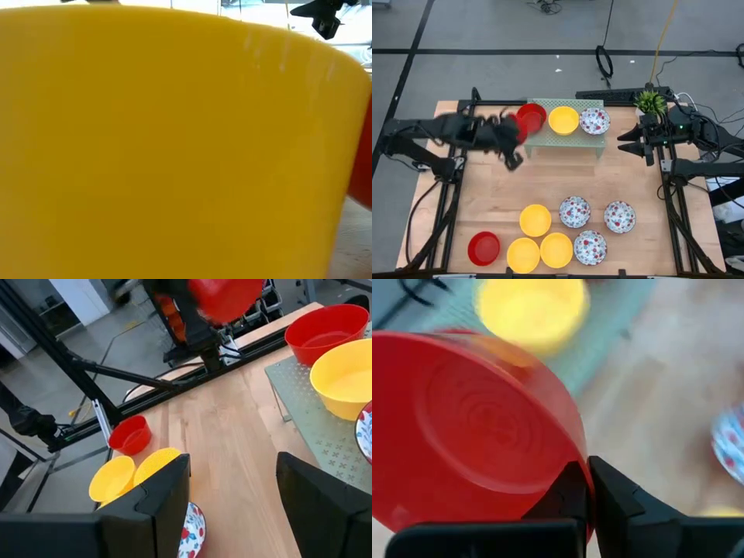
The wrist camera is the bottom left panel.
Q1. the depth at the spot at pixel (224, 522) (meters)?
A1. That's 0.424 m.

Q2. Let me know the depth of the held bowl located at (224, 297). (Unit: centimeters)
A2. 33.8 cm from the camera.

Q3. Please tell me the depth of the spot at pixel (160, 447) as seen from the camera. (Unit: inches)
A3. 25.9 in.

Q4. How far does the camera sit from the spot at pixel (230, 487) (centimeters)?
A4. Close to 47.0 cm.

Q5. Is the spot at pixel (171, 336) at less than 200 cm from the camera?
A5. No.

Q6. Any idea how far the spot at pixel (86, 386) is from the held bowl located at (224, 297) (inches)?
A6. 21.3 in

